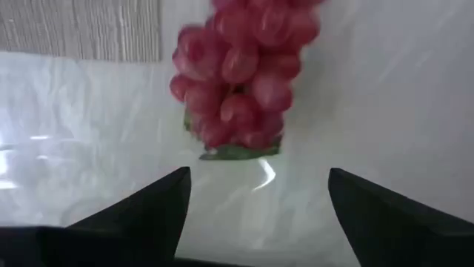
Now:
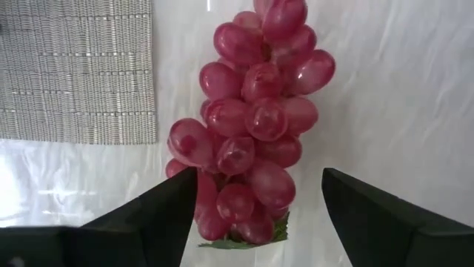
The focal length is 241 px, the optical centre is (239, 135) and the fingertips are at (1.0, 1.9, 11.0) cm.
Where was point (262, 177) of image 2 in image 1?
[264, 85]
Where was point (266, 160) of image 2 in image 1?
[268, 71]
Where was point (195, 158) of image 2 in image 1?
[202, 67]
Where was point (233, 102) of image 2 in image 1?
[240, 11]
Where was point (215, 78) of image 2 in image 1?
out of view
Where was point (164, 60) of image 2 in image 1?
out of view
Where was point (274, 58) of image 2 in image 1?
out of view
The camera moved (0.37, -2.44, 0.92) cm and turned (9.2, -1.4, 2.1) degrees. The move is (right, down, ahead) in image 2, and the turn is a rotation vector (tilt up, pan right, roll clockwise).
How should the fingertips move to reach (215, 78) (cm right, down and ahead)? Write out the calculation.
Match in image 1: out of view, so can't triangulate
Estimated depth: about 9.9 cm
Right of the camera = (x - centre x) * depth / focal length = (215 - 239) * 9.9 / 241 = -1.0 cm
Down from the camera = (y - centre y) * depth / focal length = (78 - 135) * 9.9 / 241 = -2.3 cm
Offset = (right, down, depth) - fingertips = (-1.0, -2.3, 9.9) - (1.0, 1.9, 11.0) = (-2.0, -4.2, -1.1) cm
Is that point where the fingertips would close? no
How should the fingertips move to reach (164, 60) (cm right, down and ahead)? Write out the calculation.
Match in image 1: out of view, so can't triangulate
Estimated depth: about 13.3 cm
Right of the camera = (x - centre x) * depth / focal length = (164 - 239) * 13.3 / 241 = -4.1 cm
Down from the camera = (y - centre y) * depth / focal length = (60 - 135) * 13.3 / 241 = -4.1 cm
Offset = (right, down, depth) - fingertips = (-4.1, -4.1, 13.3) - (1.0, 1.9, 11.0) = (-5.1, -6.0, 2.3) cm
Is that point where the fingertips would close? no
